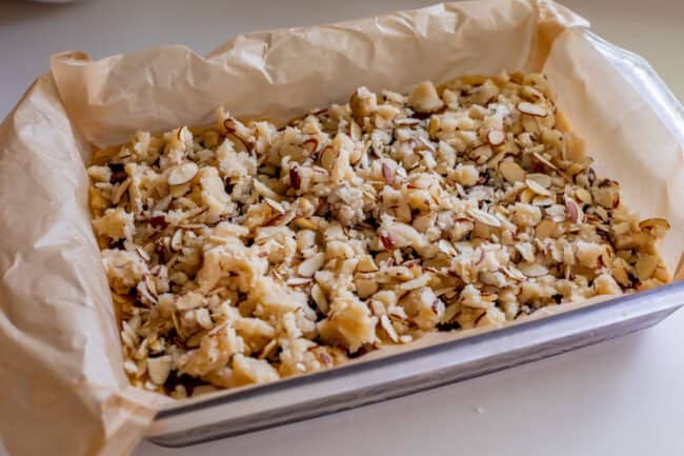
1. Is the surface at <578, 230> more in the foreground than the surface at <49, 329>?
No.
2. Is the surface at <85, 331> more in the foreground than the surface at <549, 213>?
Yes.
3. Please tell me the depth of the unbaked dessert at pixel <354, 229> as seen from the camera. Answer in cm.
It's roughly 65 centimetres from the lens.
4. What's the spatial distance between the surface at <49, 329> and the surface at <578, 230>? Answer in cm.
Straight line: 28 centimetres.
